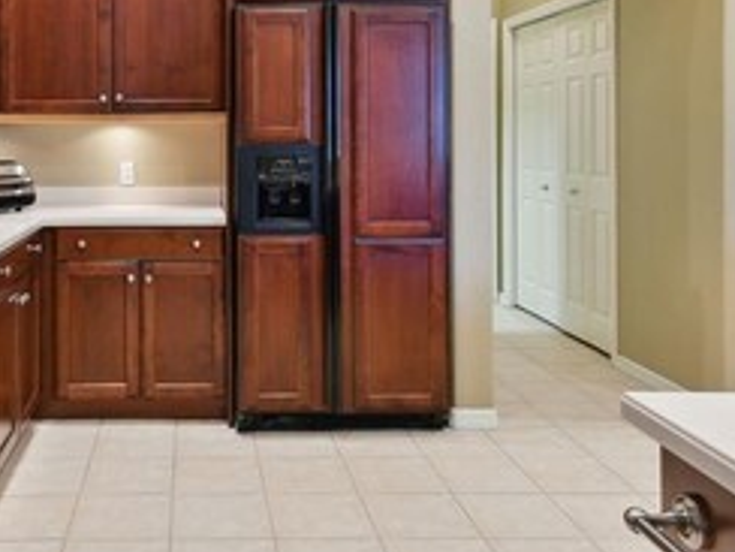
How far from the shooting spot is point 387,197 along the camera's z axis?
3.93 meters

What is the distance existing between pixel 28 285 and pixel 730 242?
3.17 m

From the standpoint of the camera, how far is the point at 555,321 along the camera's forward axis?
632 cm

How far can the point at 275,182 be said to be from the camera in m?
3.83

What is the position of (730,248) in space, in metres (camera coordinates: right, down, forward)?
(1.59, -0.17, 4.36)

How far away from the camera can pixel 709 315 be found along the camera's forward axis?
178 inches

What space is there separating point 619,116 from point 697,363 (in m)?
1.40

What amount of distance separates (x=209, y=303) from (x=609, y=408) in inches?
80.0

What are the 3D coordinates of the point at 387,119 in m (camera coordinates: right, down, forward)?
(0.07, -0.71, 3.87)

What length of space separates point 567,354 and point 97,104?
3249 millimetres

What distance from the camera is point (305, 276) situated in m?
3.92

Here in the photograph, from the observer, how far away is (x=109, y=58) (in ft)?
12.8

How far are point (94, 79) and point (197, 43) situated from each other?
0.53 m

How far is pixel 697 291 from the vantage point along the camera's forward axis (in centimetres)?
461

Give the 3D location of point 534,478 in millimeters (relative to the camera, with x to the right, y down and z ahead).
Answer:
(593, 748, 3704)

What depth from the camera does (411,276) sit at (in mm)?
4003

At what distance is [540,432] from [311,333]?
1.11 m

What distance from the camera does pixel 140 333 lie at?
3879 millimetres
